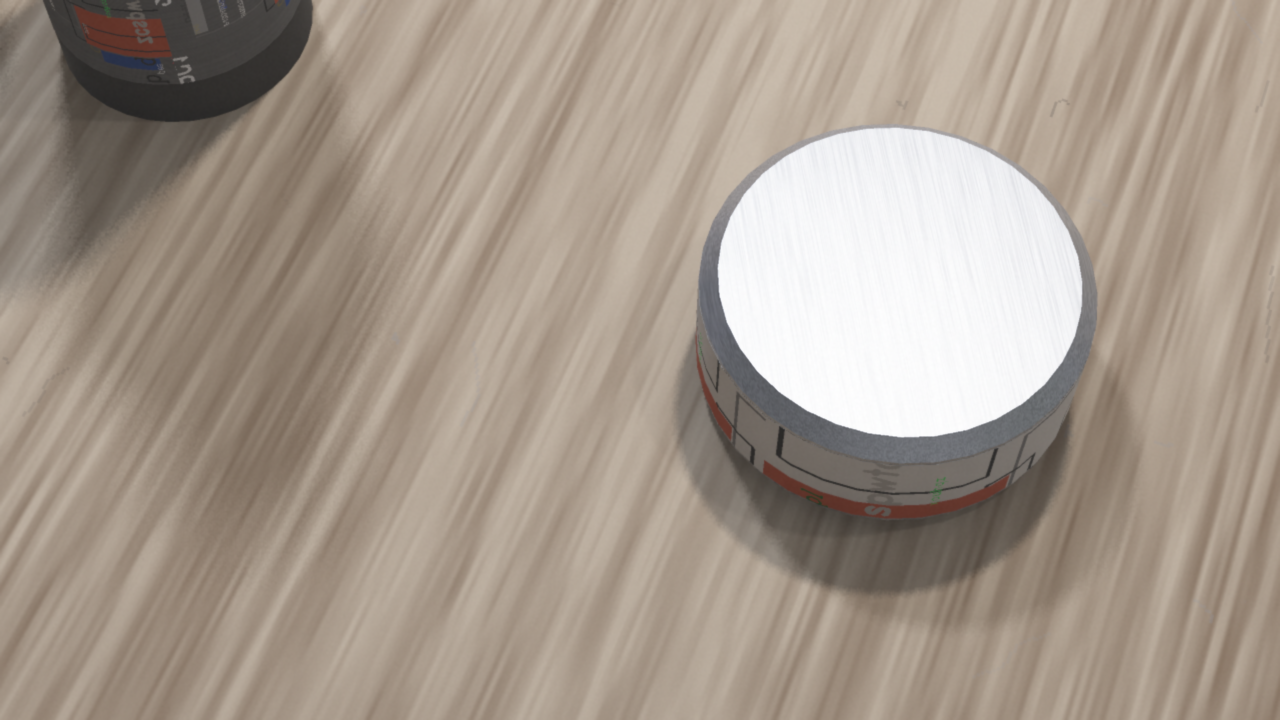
Distance of the spot at x=1074, y=379 from the lens, in centimeters?
43.9

Distance of the spot at x=79, y=321 from the lens, in centimeters?
48.2

Distance of the can seen at x=892, y=320 from the lens, in centimeters?
44.2

